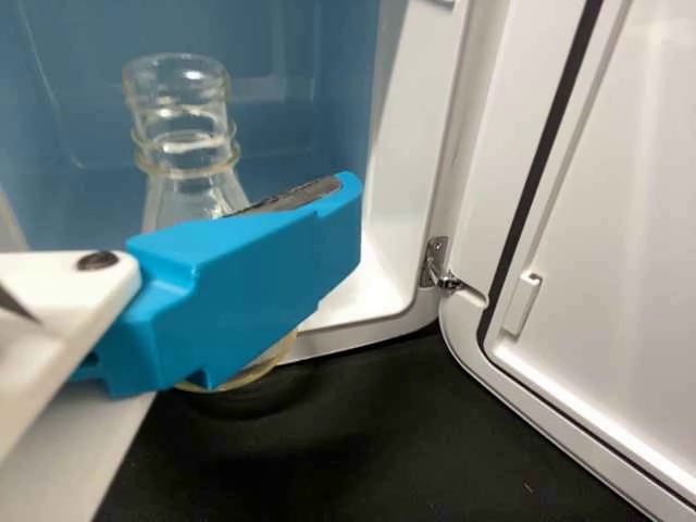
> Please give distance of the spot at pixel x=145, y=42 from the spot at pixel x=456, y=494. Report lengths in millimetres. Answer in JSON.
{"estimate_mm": 331}
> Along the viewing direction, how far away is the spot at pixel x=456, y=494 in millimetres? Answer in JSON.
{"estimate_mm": 220}
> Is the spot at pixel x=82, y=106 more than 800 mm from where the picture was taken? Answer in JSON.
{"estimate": false}
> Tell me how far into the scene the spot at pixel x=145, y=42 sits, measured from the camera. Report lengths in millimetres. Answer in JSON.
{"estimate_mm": 322}
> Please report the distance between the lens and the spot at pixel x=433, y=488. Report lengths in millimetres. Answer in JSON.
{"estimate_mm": 221}
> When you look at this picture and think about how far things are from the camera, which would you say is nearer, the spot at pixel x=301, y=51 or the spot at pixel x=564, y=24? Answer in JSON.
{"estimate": "spot at pixel x=564, y=24"}
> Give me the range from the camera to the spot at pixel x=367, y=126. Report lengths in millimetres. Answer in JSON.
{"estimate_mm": 285}
